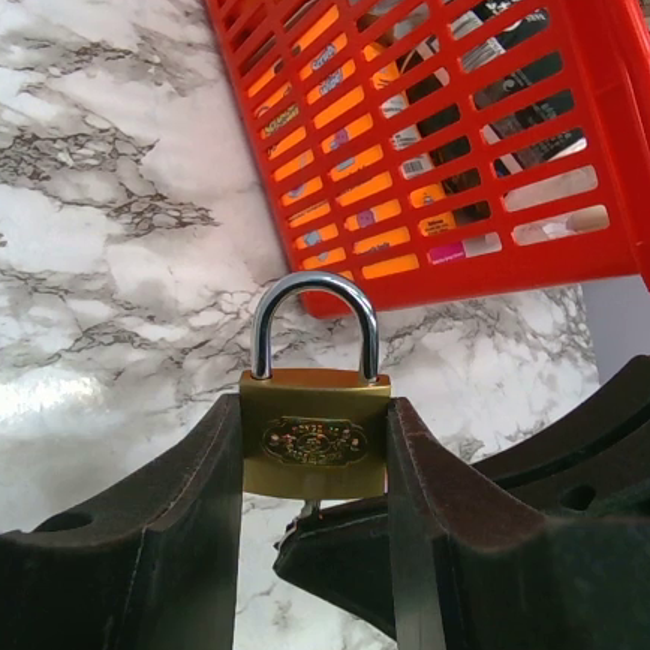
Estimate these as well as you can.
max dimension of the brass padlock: 2 in
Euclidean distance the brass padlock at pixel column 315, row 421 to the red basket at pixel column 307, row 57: 10 in
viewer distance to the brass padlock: 6 in
